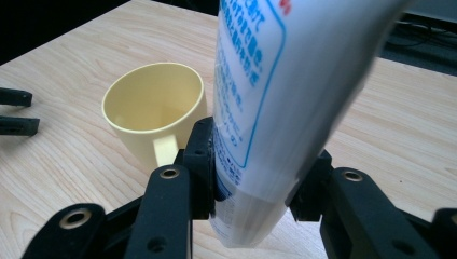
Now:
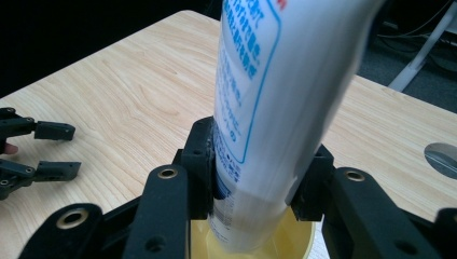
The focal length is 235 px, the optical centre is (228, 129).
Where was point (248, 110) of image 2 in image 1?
moved
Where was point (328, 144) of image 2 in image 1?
hidden
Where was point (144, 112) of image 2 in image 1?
[101, 78]
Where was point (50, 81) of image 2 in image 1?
[12, 65]
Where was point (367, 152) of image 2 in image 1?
hidden
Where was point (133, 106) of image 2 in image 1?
[90, 75]
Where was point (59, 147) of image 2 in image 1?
[25, 112]
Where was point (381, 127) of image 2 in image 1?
hidden
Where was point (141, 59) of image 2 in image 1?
[97, 40]
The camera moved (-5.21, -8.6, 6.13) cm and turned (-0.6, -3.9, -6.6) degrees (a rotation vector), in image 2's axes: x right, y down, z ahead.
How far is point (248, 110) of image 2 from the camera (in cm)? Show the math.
Match in image 1: it moved, so can't triangulate
Depth by eye ≈ 5.4 cm
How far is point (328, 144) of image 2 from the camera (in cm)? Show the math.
Match in image 1: hidden, so can't triangulate
Depth by eye ≈ 28.6 cm
